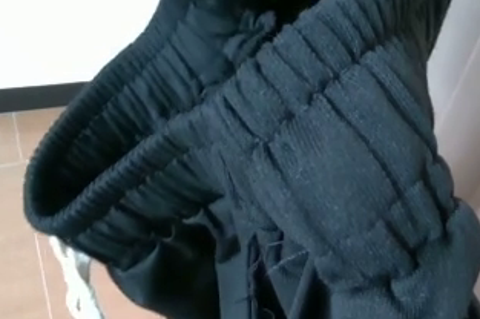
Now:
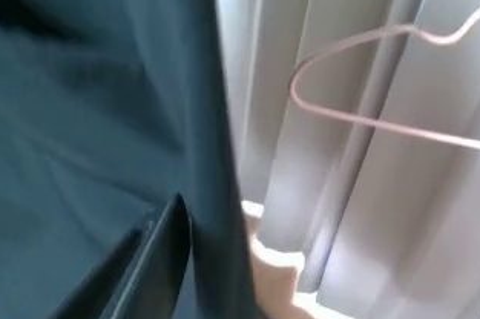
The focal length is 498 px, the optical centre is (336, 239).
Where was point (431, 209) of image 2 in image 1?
out of view
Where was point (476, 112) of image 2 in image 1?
out of view
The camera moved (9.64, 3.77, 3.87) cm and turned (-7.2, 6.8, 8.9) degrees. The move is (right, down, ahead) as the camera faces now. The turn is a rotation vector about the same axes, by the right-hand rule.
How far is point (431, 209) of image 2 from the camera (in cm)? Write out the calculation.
Same point in image 1: out of view, so can't triangulate
Depth by eye ≈ 96.9 cm
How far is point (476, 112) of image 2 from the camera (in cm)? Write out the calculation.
Same point in image 1: out of view, so can't triangulate
Depth by eye ≈ 76.3 cm
